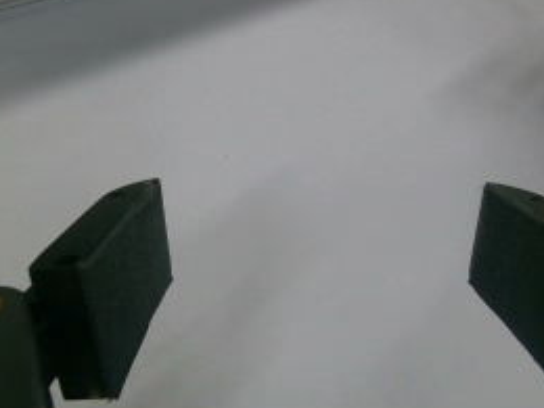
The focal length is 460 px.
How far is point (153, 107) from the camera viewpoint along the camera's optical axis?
0.653 ft

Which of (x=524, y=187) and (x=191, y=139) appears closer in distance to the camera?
(x=191, y=139)

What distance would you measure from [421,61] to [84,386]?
259 millimetres

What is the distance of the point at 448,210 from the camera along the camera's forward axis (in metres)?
0.22

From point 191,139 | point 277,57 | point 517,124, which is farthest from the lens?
point 517,124

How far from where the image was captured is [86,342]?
2.94 inches

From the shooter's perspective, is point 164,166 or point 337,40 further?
point 337,40

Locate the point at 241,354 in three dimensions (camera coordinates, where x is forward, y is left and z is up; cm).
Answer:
(15.7, 1.0, -5.2)

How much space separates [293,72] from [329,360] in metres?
0.14

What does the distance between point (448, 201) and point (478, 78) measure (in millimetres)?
107

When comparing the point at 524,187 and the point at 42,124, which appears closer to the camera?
the point at 42,124

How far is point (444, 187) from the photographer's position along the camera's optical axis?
226 mm

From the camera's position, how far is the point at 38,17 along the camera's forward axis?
205 mm

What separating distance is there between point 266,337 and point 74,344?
0.10m

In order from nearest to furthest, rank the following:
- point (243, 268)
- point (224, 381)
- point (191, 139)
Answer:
1. point (224, 381)
2. point (243, 268)
3. point (191, 139)

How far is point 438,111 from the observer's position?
0.25 metres

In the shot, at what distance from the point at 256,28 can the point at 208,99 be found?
0.198 feet

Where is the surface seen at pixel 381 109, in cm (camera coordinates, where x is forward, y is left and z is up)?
(24.1, -5.8, 5.0)

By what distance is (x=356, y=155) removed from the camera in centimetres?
21.9

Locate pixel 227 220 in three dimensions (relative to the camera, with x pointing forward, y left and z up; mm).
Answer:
(181, 18, -7)

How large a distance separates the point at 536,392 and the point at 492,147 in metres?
0.13

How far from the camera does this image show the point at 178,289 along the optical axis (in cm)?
16.2

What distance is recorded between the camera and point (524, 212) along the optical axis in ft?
0.29
